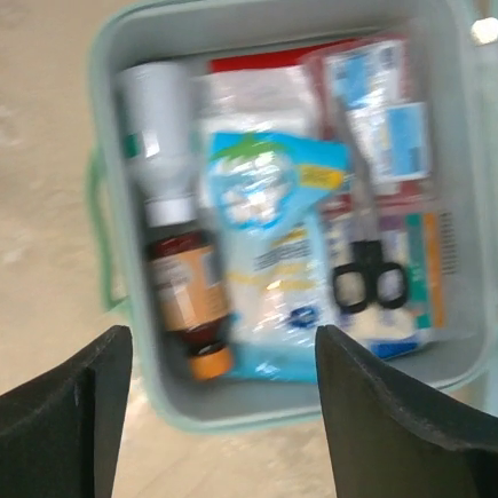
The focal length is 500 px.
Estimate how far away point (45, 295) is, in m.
0.368
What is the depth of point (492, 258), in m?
0.301
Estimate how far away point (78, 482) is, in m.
0.094
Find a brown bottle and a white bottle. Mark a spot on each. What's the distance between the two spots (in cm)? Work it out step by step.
Brown bottle: pixel (190, 292), depth ≈ 32.4 cm
White bottle: pixel (153, 83), depth ≈ 30.5 cm
Gap in the image plane ≈ 13.1 cm
Depth gap = 32.4 - 30.5 = 1.9 cm
Distance = sqrt(gap in the image plane^2 + depth gap^2) = sqrt(13.1^2 + 1.9^2) = 13.2 cm
